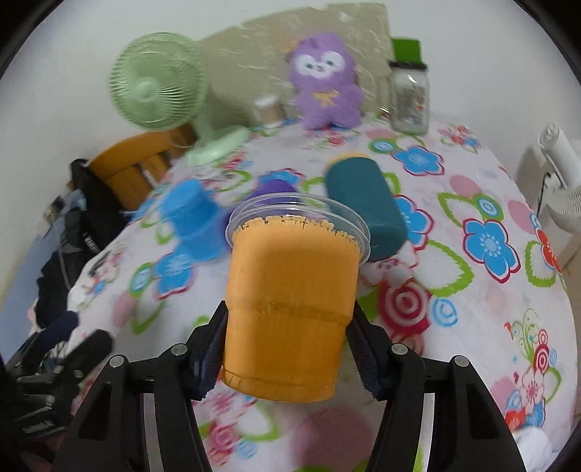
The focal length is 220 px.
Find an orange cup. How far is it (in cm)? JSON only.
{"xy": [290, 309], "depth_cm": 7.9}
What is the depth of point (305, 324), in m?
0.079
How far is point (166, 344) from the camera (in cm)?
19.3
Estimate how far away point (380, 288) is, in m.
0.179
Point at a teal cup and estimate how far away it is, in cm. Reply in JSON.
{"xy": [365, 207], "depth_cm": 17.3}
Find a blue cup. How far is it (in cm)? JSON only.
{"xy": [192, 217], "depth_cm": 20.5}
